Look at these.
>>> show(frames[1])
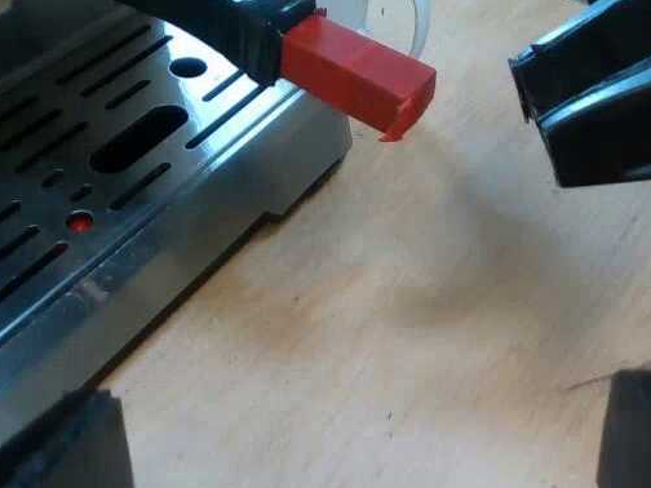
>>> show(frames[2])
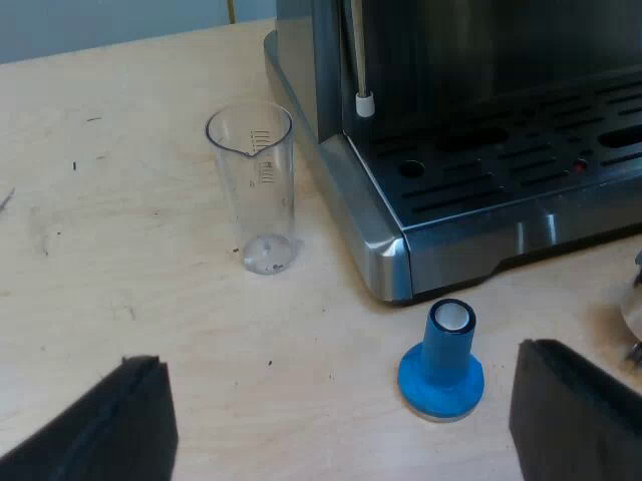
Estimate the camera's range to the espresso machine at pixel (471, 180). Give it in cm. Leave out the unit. 41.4
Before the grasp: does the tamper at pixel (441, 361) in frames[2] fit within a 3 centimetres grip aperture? Nope
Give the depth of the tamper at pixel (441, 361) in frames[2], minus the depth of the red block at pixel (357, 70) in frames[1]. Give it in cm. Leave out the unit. 10.5
